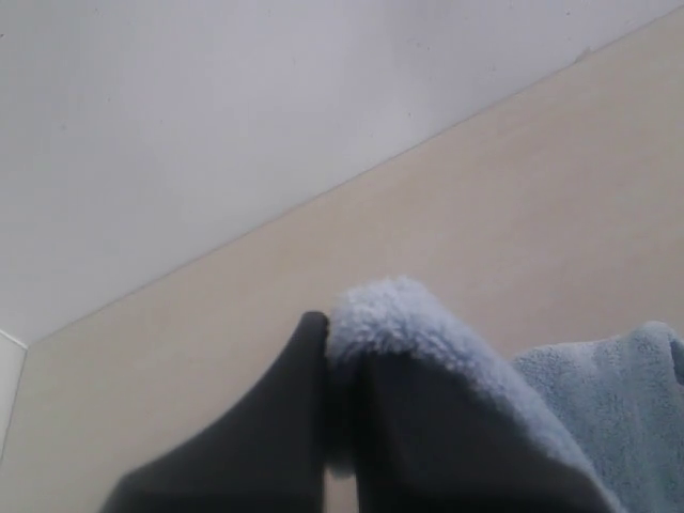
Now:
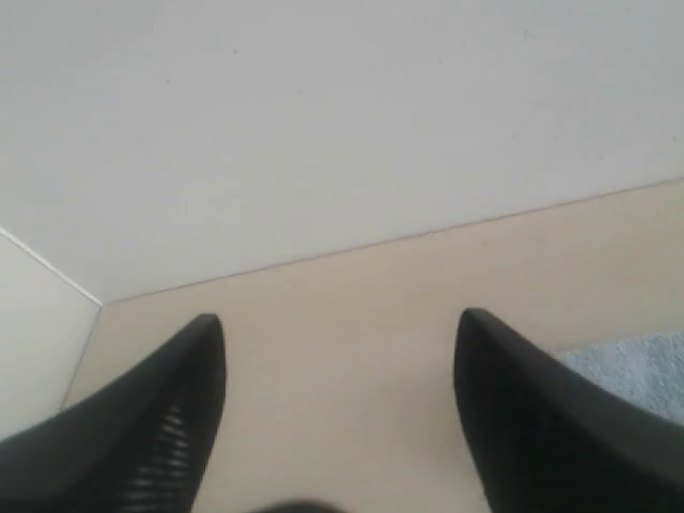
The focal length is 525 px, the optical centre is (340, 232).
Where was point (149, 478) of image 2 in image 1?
on the gripper
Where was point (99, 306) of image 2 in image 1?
[25, 349]
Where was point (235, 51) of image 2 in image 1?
[114, 94]
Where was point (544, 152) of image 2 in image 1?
[340, 135]
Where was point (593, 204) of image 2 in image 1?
[384, 166]
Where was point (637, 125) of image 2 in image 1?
[389, 107]
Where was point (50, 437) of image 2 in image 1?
on the gripper
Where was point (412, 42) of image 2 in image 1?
[231, 71]
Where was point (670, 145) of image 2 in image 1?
[414, 117]
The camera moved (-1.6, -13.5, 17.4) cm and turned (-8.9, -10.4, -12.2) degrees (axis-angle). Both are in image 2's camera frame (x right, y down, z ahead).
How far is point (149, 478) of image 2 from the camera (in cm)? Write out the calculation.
Same point in image 1: it moves with the camera, so can't triangulate
Depth by eye ≈ 7.5 cm
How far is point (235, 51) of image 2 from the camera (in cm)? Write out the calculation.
Same point in image 1: (114, 94)
Lens distortion: small
With the camera's turn undone = (114, 94) rotated by (8.9, 10.4, 12.2) degrees = (252, -23)
Shift in y = -23 − 51 = -74 px
Pixels from centre = -23 − 232 = -255 px
Depth = (focal length × move down − pixels from centre × move ahead) / shift = (525 × (-13.5) − (-255) × 17.4) / (-74) = (-7087.5 − (-4437)) / (-74) = -2650.5 / (-74) = 35.8 cm
